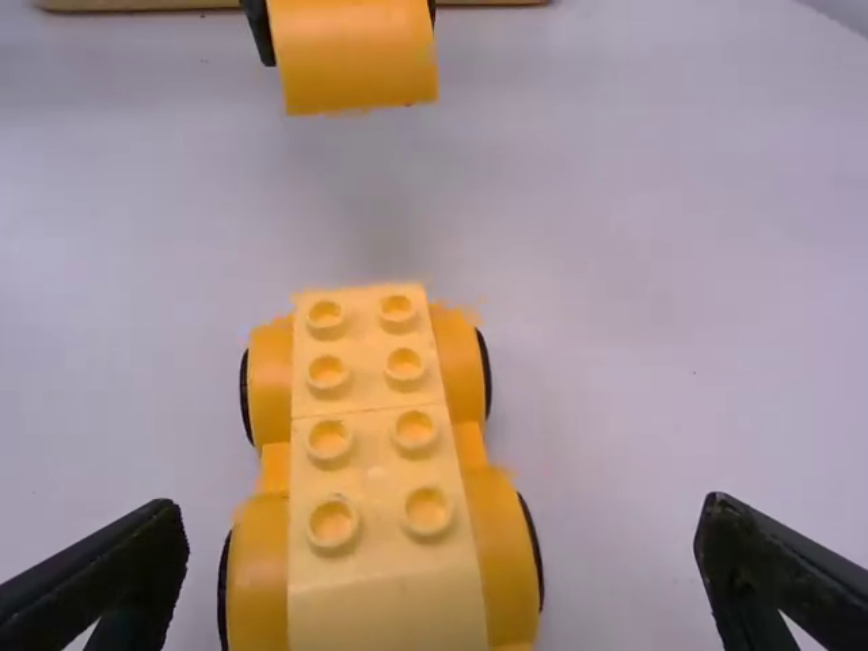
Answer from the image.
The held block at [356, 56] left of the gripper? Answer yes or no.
Yes.

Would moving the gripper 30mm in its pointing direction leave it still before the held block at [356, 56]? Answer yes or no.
Yes.

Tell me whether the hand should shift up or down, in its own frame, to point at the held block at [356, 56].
Up.

